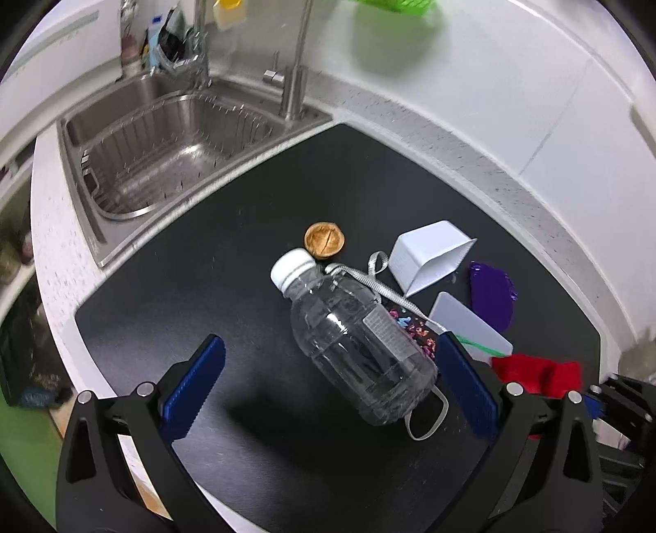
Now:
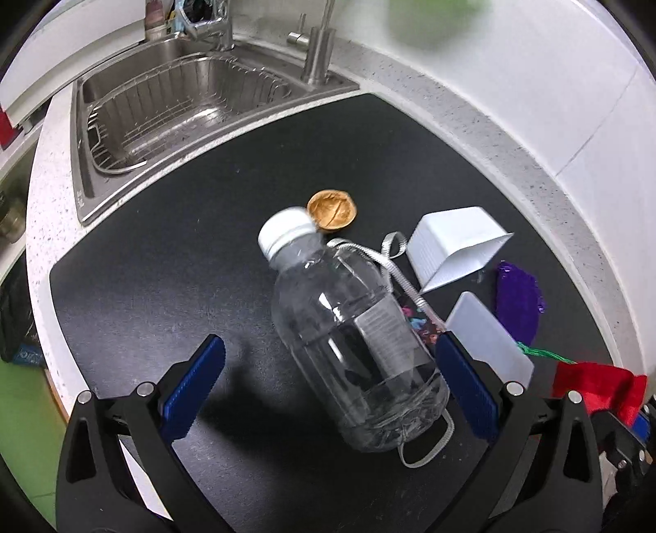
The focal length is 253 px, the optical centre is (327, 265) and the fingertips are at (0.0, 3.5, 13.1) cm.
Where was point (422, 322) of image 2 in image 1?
[408, 320]
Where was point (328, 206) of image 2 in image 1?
[320, 236]
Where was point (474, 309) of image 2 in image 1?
[451, 305]
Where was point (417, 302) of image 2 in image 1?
[402, 305]
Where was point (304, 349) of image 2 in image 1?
[322, 355]
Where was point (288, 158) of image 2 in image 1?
[280, 196]
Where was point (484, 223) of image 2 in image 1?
[451, 234]
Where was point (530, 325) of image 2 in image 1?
[505, 312]
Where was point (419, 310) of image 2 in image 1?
[404, 311]
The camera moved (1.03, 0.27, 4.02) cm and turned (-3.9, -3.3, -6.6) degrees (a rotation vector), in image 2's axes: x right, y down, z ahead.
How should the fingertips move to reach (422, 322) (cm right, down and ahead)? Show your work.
Match in image 1: (408, 320)
Lens distortion: small
Corrected for the turn = (408, 320) rotated by (3.9, 3.3, 6.6) degrees = (417, 313)
Disparity in y = 313 - 322 = -9 px, too small to triangulate
Depth ≈ 14.0 cm
Right of the camera ≈ 5.7 cm
Down from the camera ≈ 3.4 cm
From the fingertips = (right, down, depth) - fingertips = (5.7, 3.4, 14.0) - (0.0, 3.5, 13.1) = (5.7, -0.1, 0.9) cm
Would the fingertips close on that exact spot? no
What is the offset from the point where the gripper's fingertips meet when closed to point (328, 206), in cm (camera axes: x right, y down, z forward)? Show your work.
Match in image 1: (320, 236)
Lens distortion: too large to triangulate
Depth ≈ 17.7 cm
Right of the camera = (x - centre x) * depth / focal length = (328 - 327) * 17.7 / 253 = 0.1 cm
Down from the camera = (y - centre y) * depth / focal length = (206 - 265) * 17.7 / 253 = -4.1 cm
From the fingertips = (right, down, depth) - fingertips = (0.1, -4.1, 17.7) - (0.0, 3.5, 13.1) = (0.1, -7.6, 4.6) cm
Would the fingertips close on that exact spot? no
